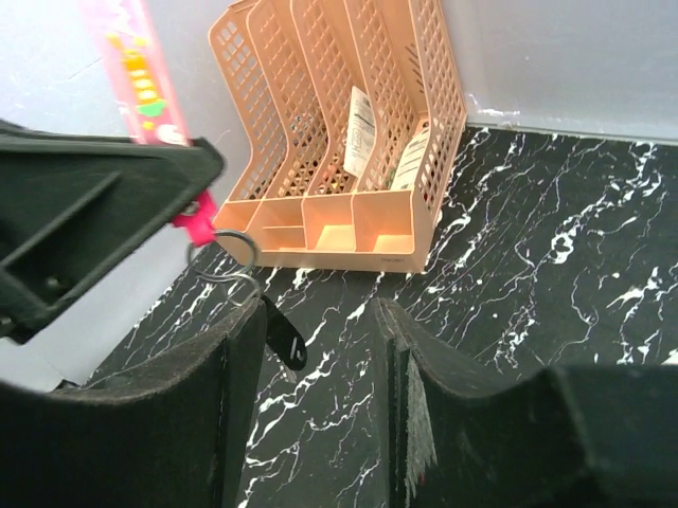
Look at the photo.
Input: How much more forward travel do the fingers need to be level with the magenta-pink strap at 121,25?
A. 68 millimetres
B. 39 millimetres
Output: A.
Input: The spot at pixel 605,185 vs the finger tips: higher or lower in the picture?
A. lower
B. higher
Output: B.
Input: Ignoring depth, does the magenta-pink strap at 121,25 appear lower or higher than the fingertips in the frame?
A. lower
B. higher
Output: B.
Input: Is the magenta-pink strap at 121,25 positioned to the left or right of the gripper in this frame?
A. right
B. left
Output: B.
